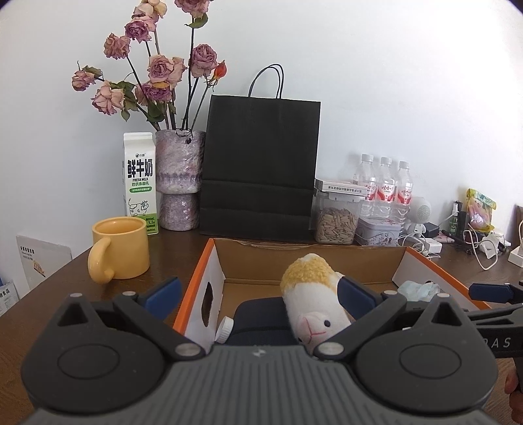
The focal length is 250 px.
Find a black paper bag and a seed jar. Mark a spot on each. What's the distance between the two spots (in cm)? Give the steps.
Black paper bag: pixel (260, 170), depth ≈ 53.6 cm
Seed jar: pixel (335, 222), depth ≈ 55.4 cm
Gap across the image ≈ 21.1 cm
Depth gap = 55.4 − 53.6 = 1.8 cm
Straight-line distance = √(gap across the image² + depth gap²) = √(21.1² + 1.8²) = 21.2 cm
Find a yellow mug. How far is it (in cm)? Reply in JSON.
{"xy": [119, 248], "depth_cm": 31.6}
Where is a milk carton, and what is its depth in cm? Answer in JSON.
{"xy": [140, 183], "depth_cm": 48.6}
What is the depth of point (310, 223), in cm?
59.2
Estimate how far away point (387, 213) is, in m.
0.620
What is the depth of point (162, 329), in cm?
6.8
